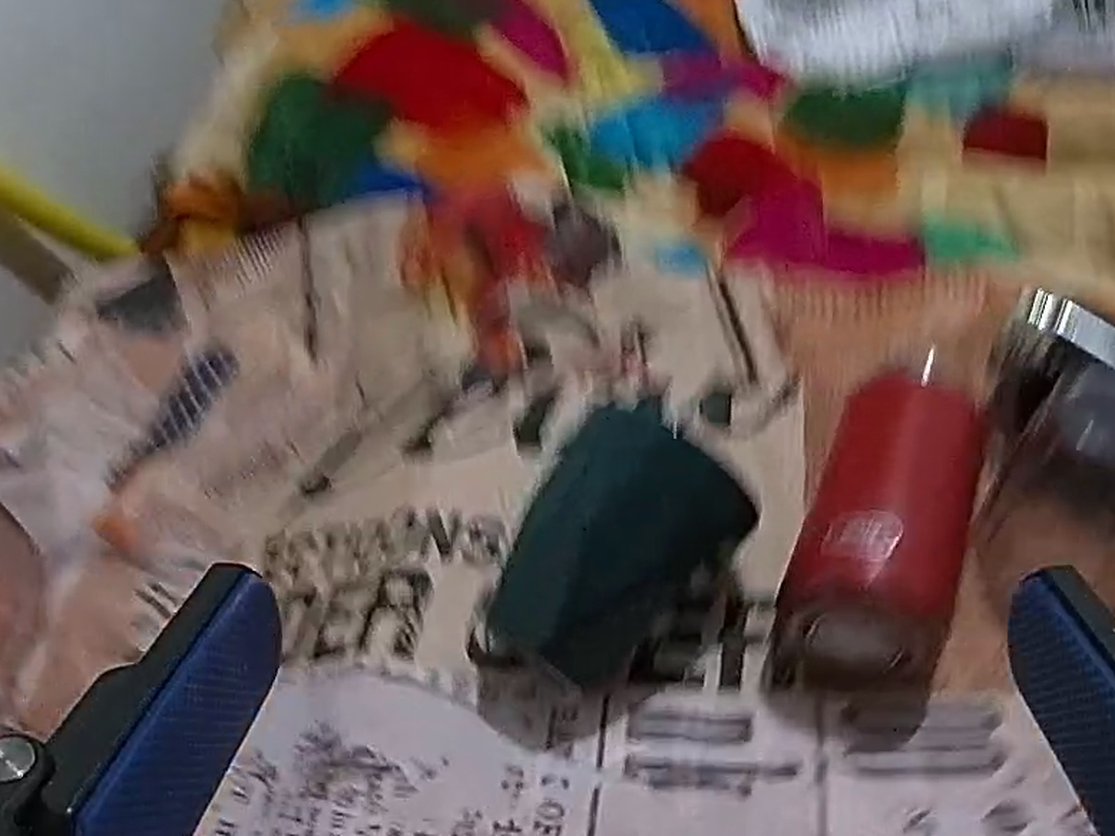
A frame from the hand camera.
Question: how long the dark green cup in real life
Report lengths in cm. No need to be exact.
Answer: 9cm

Question: will need to grip the dark green cup, how wide is it
Report lengths in cm. No need to be exact.
Answer: 6cm

Question: How far do you reckon the dark green cup at (621,542) is from the red bottle at (879,535) in cm? No need to be exact.
Answer: 8cm

